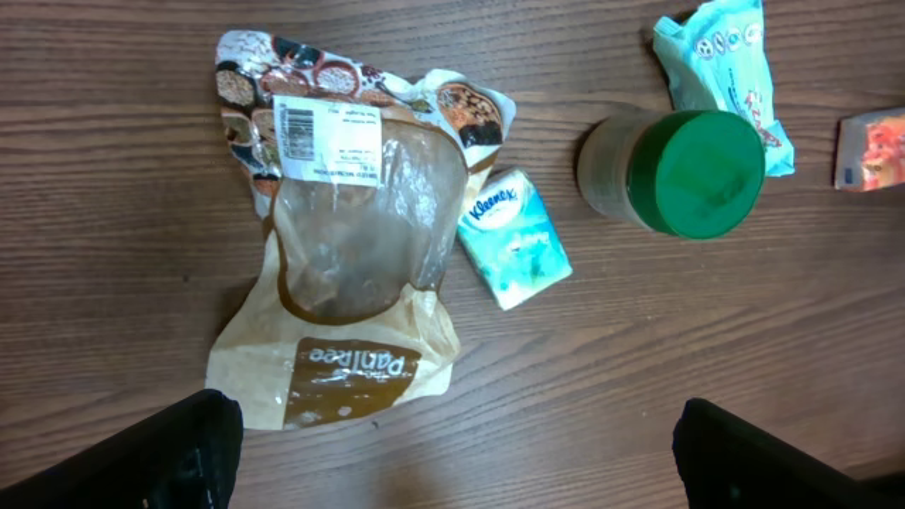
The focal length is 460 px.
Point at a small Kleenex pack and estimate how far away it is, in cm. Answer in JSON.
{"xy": [506, 233], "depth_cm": 27.5}
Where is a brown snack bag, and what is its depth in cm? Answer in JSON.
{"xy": [365, 147], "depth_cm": 22.0}
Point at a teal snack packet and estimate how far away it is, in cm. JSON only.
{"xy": [709, 50], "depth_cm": 27.8}
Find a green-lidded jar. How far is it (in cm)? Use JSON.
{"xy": [670, 167], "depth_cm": 22.7}
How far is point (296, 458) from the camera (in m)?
0.312
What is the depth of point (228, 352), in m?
0.247
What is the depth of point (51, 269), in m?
0.250
